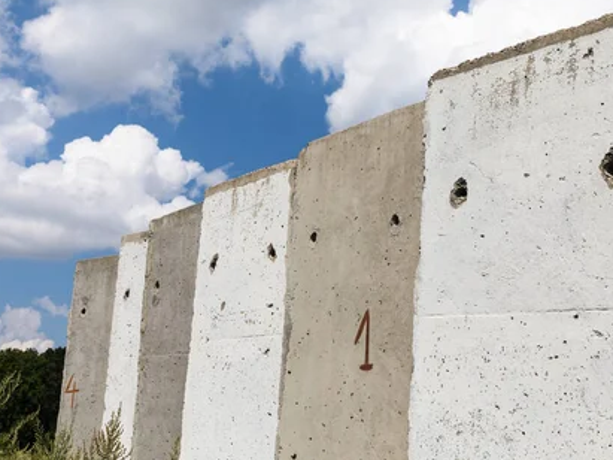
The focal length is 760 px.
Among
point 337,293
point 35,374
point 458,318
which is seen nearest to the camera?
point 458,318

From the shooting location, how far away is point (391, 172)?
15.6ft

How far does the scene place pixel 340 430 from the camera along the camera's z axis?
4755 millimetres

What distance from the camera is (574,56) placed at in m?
3.80

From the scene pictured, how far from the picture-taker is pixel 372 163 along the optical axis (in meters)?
4.92

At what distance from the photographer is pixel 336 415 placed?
481 cm

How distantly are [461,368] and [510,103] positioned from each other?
4.69 ft

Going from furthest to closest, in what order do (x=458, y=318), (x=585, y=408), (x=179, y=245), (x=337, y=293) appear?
(x=179, y=245) > (x=337, y=293) > (x=458, y=318) > (x=585, y=408)

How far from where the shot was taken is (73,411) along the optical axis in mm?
8325

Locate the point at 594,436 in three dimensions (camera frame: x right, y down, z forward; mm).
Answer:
(1295, 929, 3416)

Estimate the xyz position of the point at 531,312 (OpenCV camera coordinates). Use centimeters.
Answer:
(111, 41, 374)

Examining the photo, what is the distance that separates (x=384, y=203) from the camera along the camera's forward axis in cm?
476

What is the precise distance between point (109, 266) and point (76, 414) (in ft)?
5.32

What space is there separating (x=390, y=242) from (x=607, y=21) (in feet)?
5.76

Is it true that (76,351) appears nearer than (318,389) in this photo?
No

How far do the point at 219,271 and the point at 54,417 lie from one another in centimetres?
3104

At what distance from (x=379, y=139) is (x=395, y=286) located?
99 cm

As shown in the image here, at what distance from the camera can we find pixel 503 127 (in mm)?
4058

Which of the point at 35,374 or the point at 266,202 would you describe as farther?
the point at 35,374

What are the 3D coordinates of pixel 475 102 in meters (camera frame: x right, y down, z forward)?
(0.94, -0.71, 4.23)

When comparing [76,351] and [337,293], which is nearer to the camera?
[337,293]

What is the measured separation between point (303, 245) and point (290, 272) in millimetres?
224

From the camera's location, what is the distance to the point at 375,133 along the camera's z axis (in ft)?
16.3
